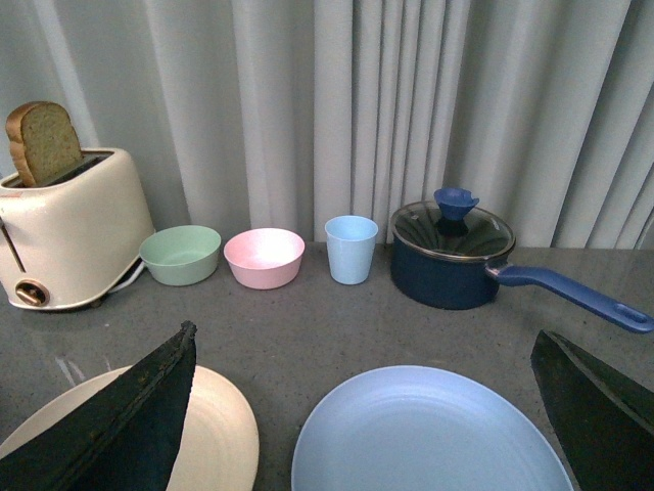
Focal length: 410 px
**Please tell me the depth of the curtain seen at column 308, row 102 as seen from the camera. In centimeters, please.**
~60.1 cm

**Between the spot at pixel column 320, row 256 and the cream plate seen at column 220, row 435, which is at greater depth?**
the spot at pixel column 320, row 256

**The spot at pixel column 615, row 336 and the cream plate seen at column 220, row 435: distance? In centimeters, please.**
~47.7 cm

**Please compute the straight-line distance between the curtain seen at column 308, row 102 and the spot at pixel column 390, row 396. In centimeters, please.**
~42.3 cm

